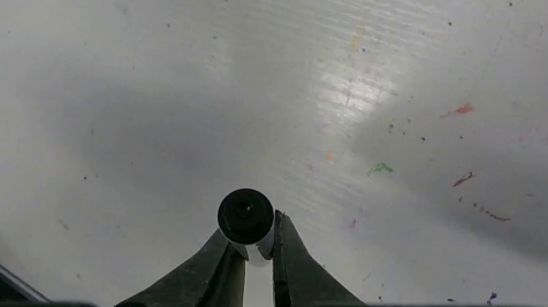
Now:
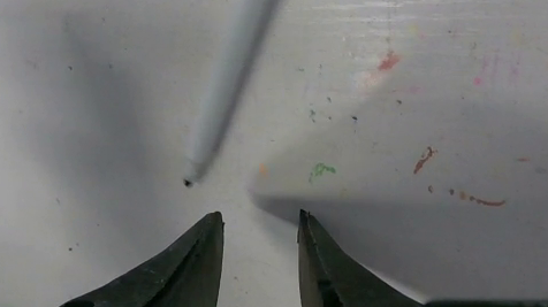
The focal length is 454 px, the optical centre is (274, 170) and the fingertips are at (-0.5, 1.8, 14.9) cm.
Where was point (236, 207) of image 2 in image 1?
[291, 178]
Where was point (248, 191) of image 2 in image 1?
[308, 168]
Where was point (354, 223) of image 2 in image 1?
[393, 211]
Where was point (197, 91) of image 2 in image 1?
[295, 82]
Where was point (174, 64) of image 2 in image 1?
[282, 56]
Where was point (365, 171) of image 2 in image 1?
[416, 177]
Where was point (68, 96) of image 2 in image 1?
[153, 47]
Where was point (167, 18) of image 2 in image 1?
[292, 21]
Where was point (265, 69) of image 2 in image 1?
[366, 85]
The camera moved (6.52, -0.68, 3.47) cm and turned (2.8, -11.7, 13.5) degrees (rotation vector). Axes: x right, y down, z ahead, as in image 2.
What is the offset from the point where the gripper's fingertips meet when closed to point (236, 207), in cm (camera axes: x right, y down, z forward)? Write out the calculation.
Match in image 1: (291, 178)
Lens distortion: small
Without the rotation = (291, 178) rotated by (-2.8, 11.7, -13.5) degrees = (389, 185)
Parallax in x = 389 − 236 = 153 px
Pixels from centre = 389 − 274 = 115 px
Depth = (focal length × move right − pixels from centre × move ahead) / parallax = (454 × 6.52 − 115 × 3.47) / 153 = (2960.08 − 399.05) / 153 = 2561.03 / 153 = 16.7 cm
Right of the camera = (x − centre x) × depth / focal length = (236 − 274) × 16.7 / 454 = -1.4 cm
Down from the camera = (y − centre y) × depth / focal length = (207 − 170) × 16.7 / 454 = 1.4 cm
From the fingertips = (right, down, depth) − fingertips = (-1.4, 1.4, 16.7) − (-0.5, 1.8, 14.9) = (-0.9, -0.4, 1.8) cm
If I closed now, would that point be between the fingertips? maybe
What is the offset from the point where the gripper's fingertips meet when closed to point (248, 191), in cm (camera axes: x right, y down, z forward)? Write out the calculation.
Match in image 1: (308, 168)
Lens distortion: small
Without the rotation = (308, 168) rotated by (-2.8, 11.7, -13.5) degrees = (404, 171)
Parallax in x = 404 − 248 = 156 px
Pixels from centre = 404 − 274 = 130 px
Depth = (focal length × move right − pixels from centre × move ahead) / parallax = (454 × 6.52 − 130 × 3.47) / 156 = (2960.08 − 451.1) / 156 = 2508.98 / 156 = 16.1 cm
Right of the camera = (x − centre x) × depth / focal length = (248 − 274) × 16.1 / 454 = -0.9 cm
Down from the camera = (y − centre y) × depth / focal length = (191 − 170) × 16.1 / 454 = 0.7 cm
From the fingertips = (right, down, depth) − fingertips = (-0.9, 0.7, 16.1) − (-0.5, 1.8, 14.9) = (-0.4, -1.1, 1.2) cm
If I closed now, would that point be between the fingertips? no
